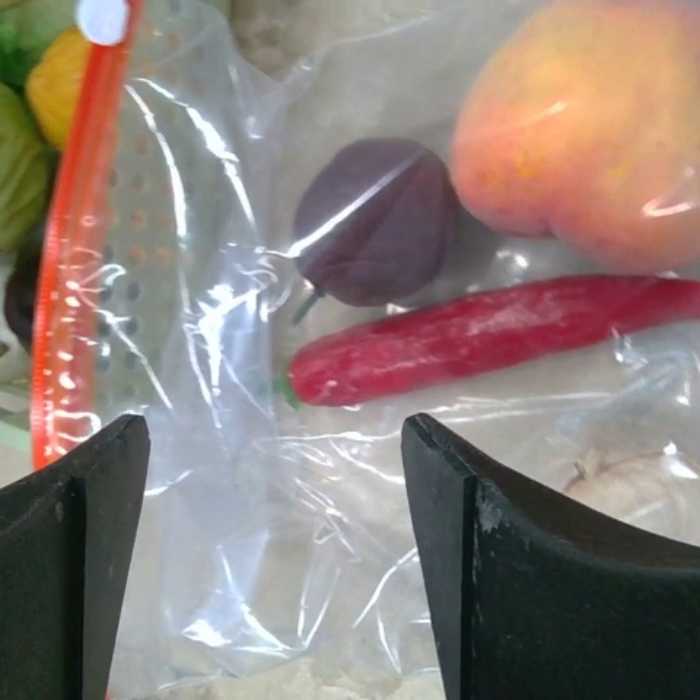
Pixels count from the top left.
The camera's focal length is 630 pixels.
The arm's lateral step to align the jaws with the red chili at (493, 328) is 7.3 centimeters to the right.
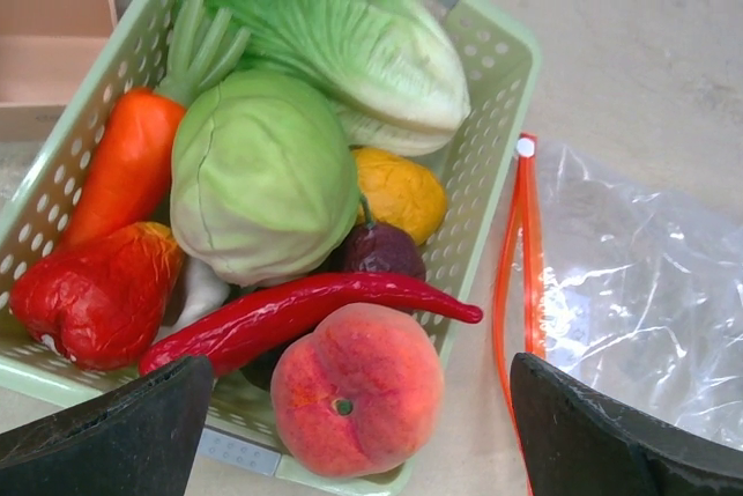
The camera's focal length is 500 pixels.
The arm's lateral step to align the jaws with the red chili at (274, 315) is 4.3 centimeters to the left.
